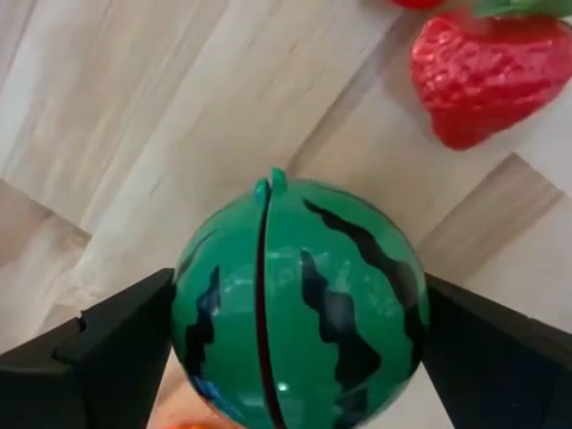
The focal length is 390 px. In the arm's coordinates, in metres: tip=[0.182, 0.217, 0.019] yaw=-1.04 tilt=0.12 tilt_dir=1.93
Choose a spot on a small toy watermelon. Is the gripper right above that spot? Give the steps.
Small toy watermelon: at (299, 302)
Going straight down, the gripper lands at: (291, 285)
Offset right in the image ~ 0.002 m
Offset up in the image ~ 0.014 m, ignoring height (the point only appears below the landing spot because of the viewpoint)
Image right, in the arm's axes = (cos(yaw), sin(yaw)) = (cos(-1.04), sin(-1.04)) = (0.506, -0.862)
Image up, in the arm's axes = (-sin(yaw), cos(yaw)) = (0.862, 0.506)
Move = offset right * image right + offset up * image up = 0.002 * (0.506, -0.862) + 0.014 * (0.862, 0.506) = (0.013, 0.005) m
Goal = tip + move = (0.182, 0.217) + (0.013, 0.005) = (0.195, 0.222) m
Distance to move = sqrt(0.013**2 + 0.005**2) = 0.014 m
Lined up (within 0.02 m)? 0.014 < 0.02, so yes
